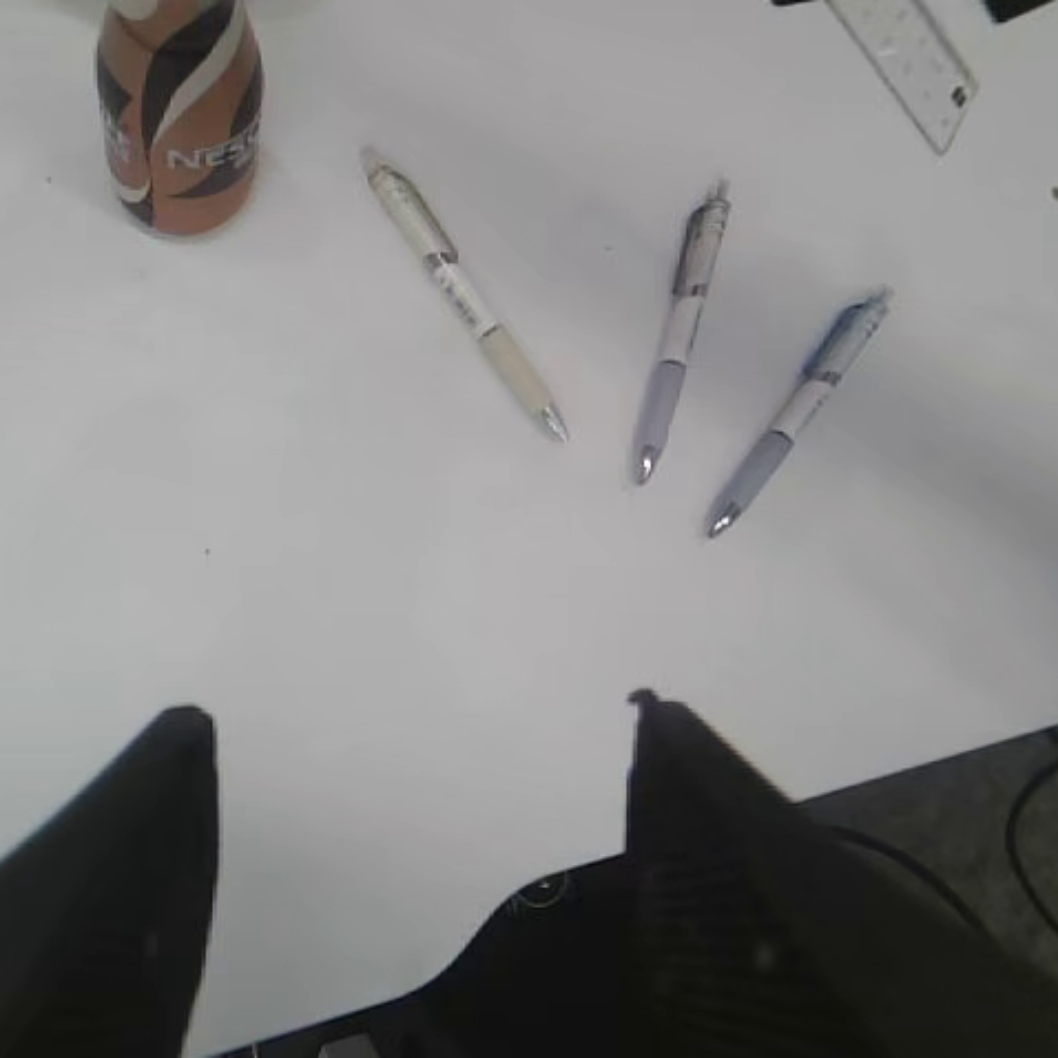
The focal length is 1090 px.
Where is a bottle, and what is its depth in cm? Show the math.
Location: (175, 60)
Endpoints: (102, 117), (260, 117)
Apparent size = 260 - 102 = 158 px
Actual size ≈ 5.3 cm
Distance from the camera = focal length · actual size / apparent size = 1090 · 5.3 / 158 = 36.6 cm
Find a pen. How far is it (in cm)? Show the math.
Location: (401, 200)
Endpoints: (367, 149), (563, 442)
Apparent size = √((563 - 367)² + (442 - 149)²) = 353 px
Actual size ≈ 15.1 cm
Distance from the camera = focal length · actual size / apparent size = 1090 · 15.1 / 353 = 46.6 cm
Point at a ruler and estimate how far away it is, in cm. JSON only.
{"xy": [899, 34], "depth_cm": 53.4}
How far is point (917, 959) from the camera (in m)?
0.072
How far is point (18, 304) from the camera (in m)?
0.423
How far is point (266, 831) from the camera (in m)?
0.396
